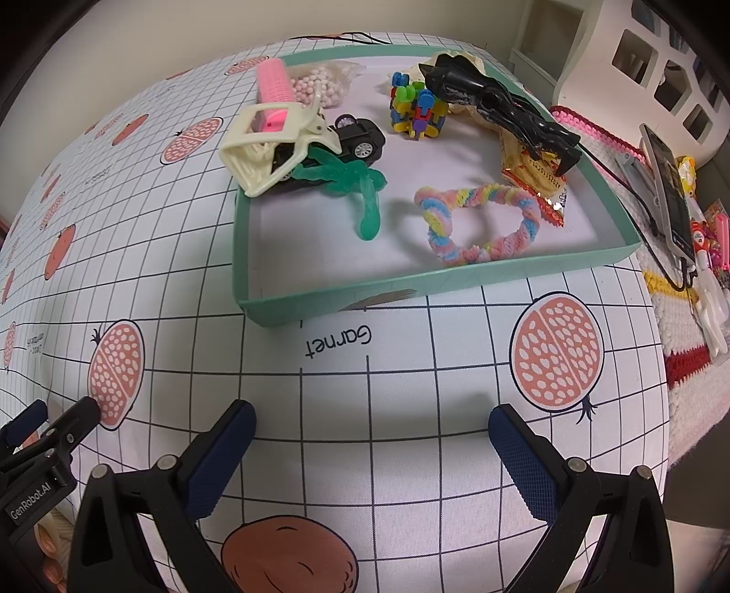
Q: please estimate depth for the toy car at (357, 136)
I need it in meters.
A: around 0.128 meters
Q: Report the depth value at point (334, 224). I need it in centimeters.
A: around 14.1 centimeters
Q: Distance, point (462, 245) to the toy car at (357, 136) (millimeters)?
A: around 82 millimeters
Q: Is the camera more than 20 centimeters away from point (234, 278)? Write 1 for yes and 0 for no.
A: 0
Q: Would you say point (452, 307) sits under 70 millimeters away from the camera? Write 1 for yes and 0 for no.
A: 0
